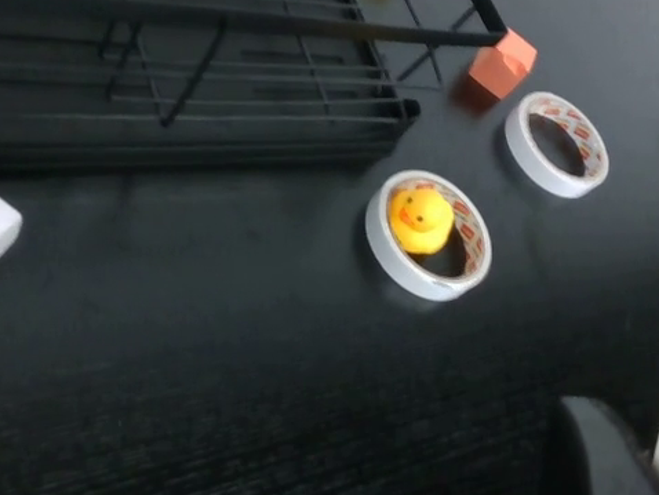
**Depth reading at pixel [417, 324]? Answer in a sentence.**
Pixel [417, 324] sits about 56.8 cm away.

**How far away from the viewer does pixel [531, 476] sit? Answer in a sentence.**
Its depth is about 54.7 cm.

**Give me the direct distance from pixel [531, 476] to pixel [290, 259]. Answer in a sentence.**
I get 21.2 cm.

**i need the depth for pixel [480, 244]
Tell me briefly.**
About 61.9 cm from the camera.

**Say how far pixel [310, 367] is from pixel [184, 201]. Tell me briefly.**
Roughly 13.3 cm.

